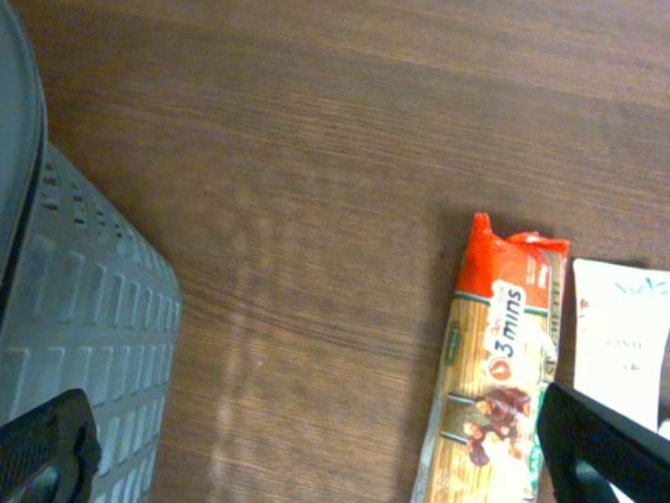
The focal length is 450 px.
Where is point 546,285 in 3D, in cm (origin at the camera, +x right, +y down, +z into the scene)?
(15.6, 2.5, 33.8)

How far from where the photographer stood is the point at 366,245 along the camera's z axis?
390 millimetres

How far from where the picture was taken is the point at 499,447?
0.32 m

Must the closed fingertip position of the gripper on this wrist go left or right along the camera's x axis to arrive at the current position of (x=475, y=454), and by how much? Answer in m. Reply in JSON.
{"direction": "right", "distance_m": 0.102}

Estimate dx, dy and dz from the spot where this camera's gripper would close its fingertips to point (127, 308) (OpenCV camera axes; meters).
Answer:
(-0.103, -0.005, 0.134)

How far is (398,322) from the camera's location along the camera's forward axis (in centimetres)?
37.6

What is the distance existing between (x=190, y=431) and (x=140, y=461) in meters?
0.06

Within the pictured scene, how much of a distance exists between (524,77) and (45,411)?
1.494ft

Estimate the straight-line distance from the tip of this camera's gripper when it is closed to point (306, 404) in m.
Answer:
0.28

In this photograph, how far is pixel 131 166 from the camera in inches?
16.08

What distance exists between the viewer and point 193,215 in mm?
397

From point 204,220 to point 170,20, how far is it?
8.40 inches

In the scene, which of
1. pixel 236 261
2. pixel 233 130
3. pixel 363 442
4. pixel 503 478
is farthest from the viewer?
pixel 233 130

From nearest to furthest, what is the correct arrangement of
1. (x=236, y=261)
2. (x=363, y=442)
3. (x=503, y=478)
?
1. (x=503, y=478)
2. (x=363, y=442)
3. (x=236, y=261)

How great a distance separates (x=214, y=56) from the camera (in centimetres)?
43.3

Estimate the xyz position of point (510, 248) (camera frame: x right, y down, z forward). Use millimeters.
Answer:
(130, -3, 341)

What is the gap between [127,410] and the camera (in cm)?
25.0

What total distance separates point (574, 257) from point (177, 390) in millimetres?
347

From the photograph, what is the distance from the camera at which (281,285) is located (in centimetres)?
38.3

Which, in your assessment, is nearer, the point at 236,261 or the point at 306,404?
the point at 306,404

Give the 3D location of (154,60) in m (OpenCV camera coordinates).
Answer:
(-0.176, -0.186, 0.434)

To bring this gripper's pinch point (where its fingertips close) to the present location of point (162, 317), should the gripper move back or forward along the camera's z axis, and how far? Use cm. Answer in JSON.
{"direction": "forward", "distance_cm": 21.8}

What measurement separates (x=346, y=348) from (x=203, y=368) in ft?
0.39

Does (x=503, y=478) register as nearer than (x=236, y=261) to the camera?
Yes

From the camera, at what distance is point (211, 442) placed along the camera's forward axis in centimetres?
35.6

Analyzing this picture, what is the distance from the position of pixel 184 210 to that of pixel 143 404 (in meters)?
0.18

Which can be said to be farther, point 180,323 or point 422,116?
point 422,116
